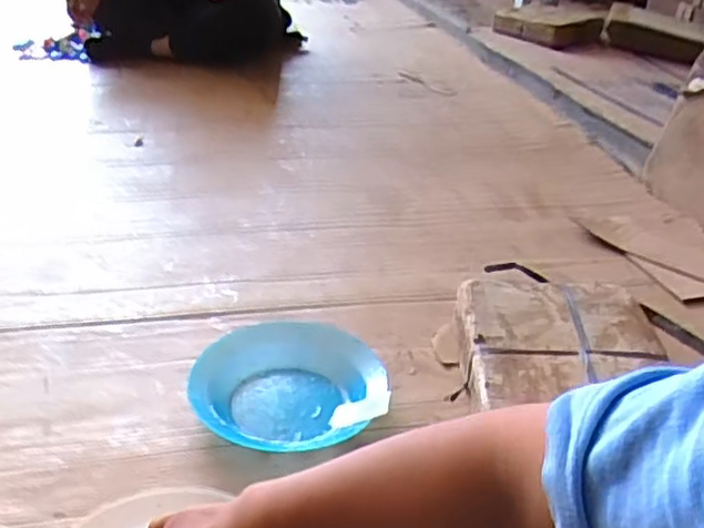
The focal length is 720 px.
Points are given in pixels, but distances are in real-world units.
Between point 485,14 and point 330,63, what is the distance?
2.566 ft

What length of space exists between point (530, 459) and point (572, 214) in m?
0.96

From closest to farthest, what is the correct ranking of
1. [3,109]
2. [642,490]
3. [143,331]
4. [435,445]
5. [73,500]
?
[642,490] → [435,445] → [73,500] → [143,331] → [3,109]

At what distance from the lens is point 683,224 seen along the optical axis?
123.1 centimetres

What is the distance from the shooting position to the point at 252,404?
792 mm

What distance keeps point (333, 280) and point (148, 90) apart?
80.3cm

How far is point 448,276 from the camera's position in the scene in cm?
106.4

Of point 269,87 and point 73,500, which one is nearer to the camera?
point 73,500

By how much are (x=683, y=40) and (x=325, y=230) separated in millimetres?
1733

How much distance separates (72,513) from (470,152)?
1.05 m

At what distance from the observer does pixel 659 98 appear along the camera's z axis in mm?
1752

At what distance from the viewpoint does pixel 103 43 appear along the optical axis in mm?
1711

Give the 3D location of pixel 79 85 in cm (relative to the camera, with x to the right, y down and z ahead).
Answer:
(-59.4, -38.8, 155.0)

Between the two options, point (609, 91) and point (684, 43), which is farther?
point (684, 43)

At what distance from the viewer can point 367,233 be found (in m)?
1.14

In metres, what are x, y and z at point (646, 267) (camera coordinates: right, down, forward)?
(0.449, 0.006, 1.110)

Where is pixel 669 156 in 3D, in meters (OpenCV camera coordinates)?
(0.582, -0.197, 1.339)

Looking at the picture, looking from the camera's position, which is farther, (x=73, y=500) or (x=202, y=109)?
(x=202, y=109)

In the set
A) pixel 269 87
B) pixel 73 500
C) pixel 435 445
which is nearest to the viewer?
pixel 435 445

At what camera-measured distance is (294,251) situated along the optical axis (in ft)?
3.54

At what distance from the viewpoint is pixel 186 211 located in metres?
1.15

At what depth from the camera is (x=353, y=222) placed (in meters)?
1.17

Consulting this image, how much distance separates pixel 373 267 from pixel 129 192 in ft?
1.46
